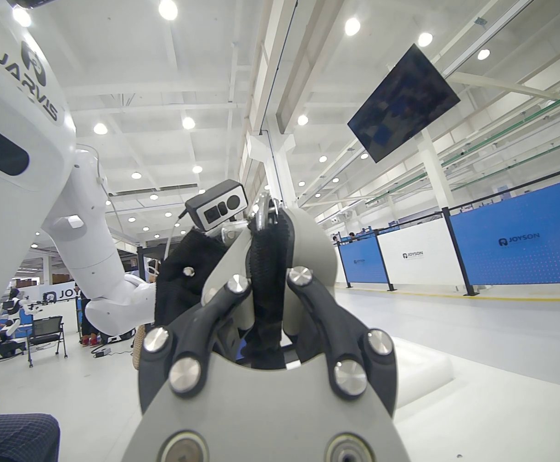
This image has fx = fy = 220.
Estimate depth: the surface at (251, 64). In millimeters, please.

Depth: 2912 millimeters.

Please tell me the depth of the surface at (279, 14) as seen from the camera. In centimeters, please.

Close to 209.3 centimeters.

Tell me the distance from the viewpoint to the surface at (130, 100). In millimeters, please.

It's about 2934 millimeters away.

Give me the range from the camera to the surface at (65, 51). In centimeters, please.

Maybe 210.7 centimeters.

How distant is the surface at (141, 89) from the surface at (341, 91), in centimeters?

296.0 centimeters or so.

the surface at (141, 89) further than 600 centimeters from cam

No

